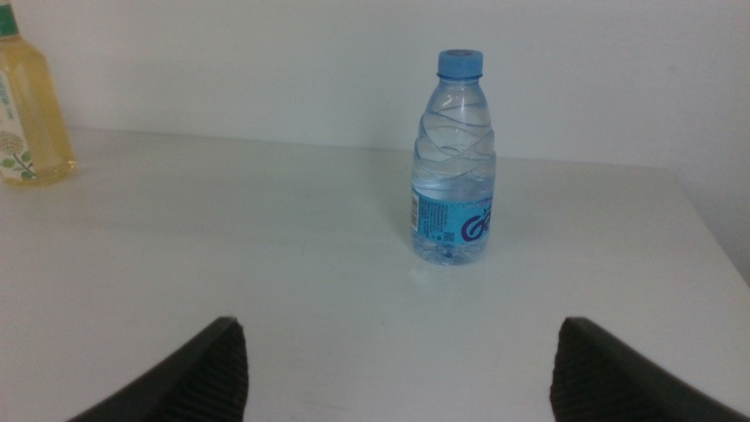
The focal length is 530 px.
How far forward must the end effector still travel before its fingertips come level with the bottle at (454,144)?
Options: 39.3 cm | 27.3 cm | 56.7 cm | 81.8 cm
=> 27.3 cm
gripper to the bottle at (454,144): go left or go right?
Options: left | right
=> right
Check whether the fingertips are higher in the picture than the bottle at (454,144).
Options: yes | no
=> no
